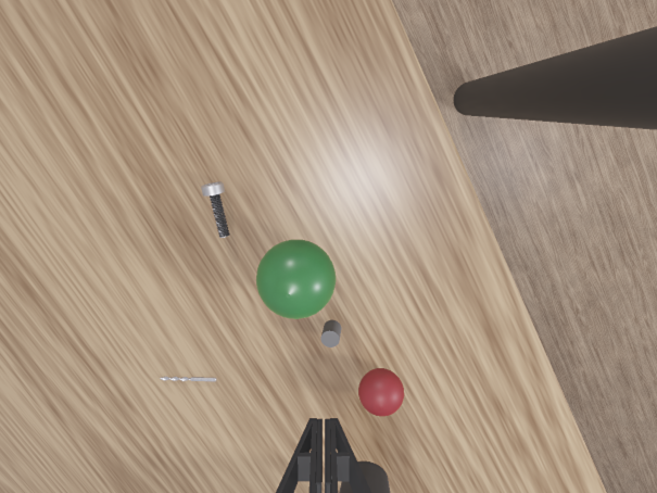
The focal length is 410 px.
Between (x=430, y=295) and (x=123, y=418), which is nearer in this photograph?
(x=430, y=295)

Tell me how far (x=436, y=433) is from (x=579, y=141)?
1052 millimetres

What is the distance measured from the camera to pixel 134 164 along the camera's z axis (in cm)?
36.6

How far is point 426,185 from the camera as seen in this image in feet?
1.126

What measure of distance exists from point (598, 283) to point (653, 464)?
29.24 inches

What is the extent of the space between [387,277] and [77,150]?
29.9cm

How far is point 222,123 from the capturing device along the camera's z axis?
0.346 meters

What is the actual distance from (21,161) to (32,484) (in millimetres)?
404

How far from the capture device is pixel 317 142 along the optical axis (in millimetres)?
342

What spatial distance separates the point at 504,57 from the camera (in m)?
1.099

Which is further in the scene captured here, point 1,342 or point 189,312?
point 1,342

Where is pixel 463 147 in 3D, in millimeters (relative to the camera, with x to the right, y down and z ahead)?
(388, -286, 1183)

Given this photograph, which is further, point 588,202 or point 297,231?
point 588,202

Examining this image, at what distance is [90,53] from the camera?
340 mm

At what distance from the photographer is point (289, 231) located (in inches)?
14.55

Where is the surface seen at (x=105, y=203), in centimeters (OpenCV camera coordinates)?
(-20.5, -3.9, 38.1)

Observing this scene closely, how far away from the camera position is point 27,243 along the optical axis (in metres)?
0.403
